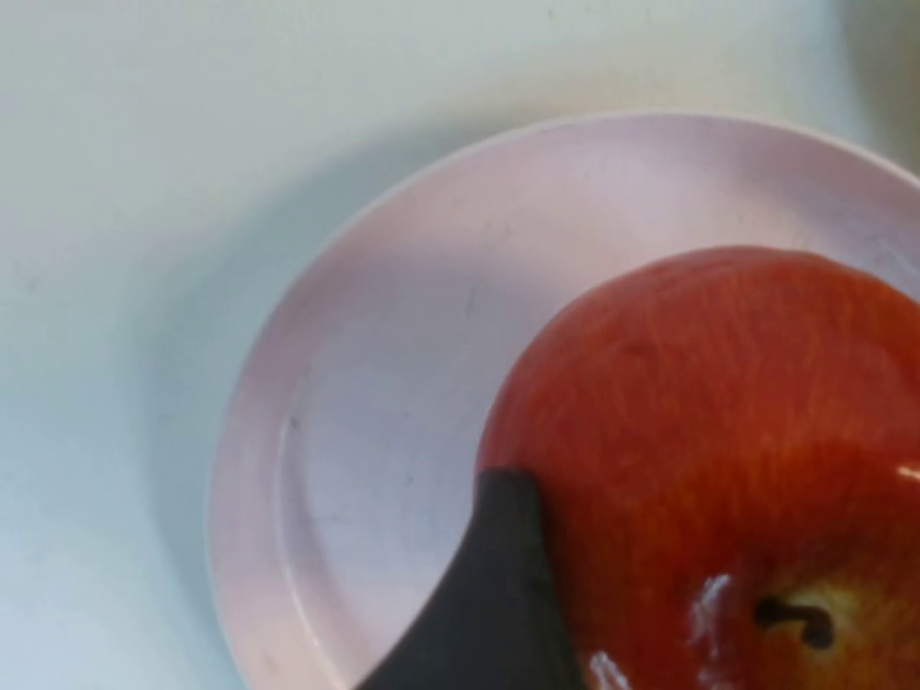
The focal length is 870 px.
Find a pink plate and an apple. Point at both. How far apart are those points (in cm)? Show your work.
Pink plate: pixel (374, 390), depth ≈ 20.4 cm
Apple: pixel (718, 401), depth ≈ 9.9 cm
Gap across the image ≈ 4.9 cm
Depth gap = 20.4 − 9.9 = 10.5 cm
Straight-line distance = √(gap across the image² + depth gap²) = √(4.9² + 10.5²) = 11.6 cm
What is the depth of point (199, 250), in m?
0.20
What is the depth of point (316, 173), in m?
0.19
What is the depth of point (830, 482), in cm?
9.5
